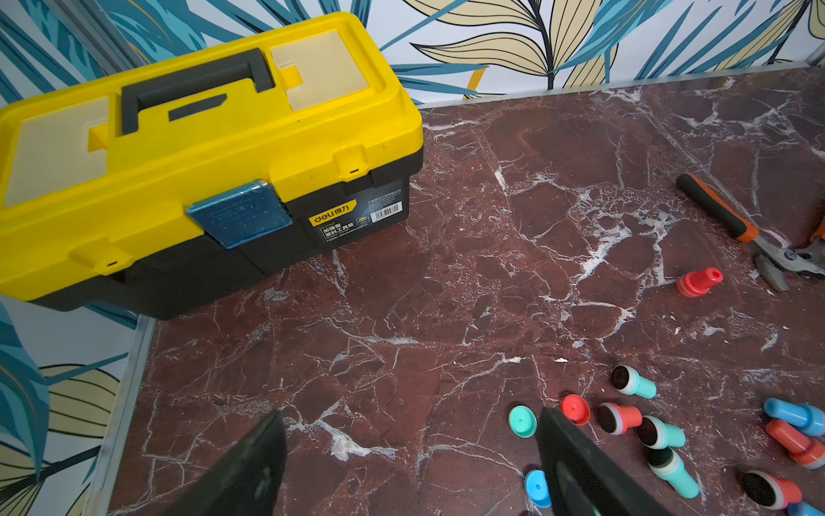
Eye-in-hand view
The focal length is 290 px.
Moving straight along its axis, the tool tip reaches the level of the closed yellow toolbox near <201, 147> after 17.5 cm.
Horizontally, the closed yellow toolbox near <201, 147> is offset from the gripper to the left.
From the hand's current position, the teal cap near <522, 420> is to the right.
Relative to the gripper's fingertips, the blue cap near <537, 488> is positioned 11.9 cm right, 21.8 cm down and 8.9 cm forward.
